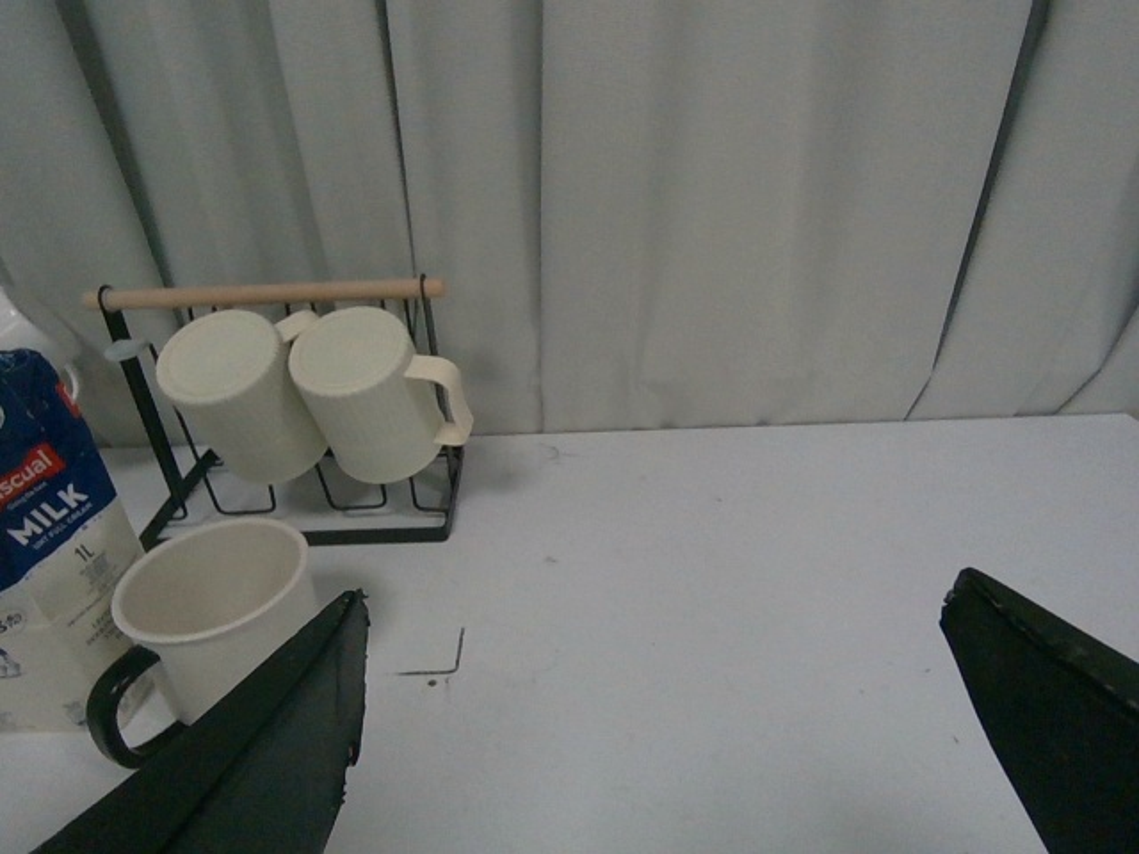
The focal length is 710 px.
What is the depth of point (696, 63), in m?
0.471
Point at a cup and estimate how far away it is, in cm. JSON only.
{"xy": [223, 365], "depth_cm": 42.9}
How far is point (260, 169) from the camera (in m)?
0.501
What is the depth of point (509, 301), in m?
0.570
